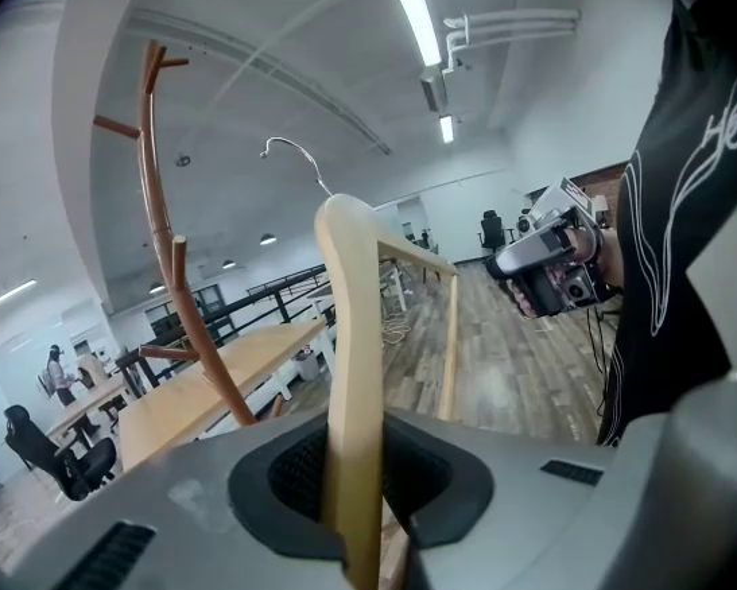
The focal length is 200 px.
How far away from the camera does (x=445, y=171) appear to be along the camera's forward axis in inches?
175.82

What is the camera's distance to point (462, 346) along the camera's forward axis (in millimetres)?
1743

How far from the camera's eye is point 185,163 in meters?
1.568

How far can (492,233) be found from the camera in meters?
4.332

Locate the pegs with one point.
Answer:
(116,127)

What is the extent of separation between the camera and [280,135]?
269.8cm

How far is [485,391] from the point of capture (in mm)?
1178

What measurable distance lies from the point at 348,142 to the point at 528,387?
15.870ft

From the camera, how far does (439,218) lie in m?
4.972

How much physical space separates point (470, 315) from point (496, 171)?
3.956 metres

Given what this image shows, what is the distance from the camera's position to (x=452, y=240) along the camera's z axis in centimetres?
501.0

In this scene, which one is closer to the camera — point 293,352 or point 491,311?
point 293,352

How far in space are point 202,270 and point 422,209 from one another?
6.614 meters

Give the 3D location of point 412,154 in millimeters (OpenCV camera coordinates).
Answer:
(1159, -3520, 4549)

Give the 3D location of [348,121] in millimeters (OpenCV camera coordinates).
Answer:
(-272, -2892, 2823)

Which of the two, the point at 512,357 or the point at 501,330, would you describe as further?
the point at 501,330

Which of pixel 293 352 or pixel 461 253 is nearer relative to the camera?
pixel 293 352

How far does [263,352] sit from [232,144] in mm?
3343
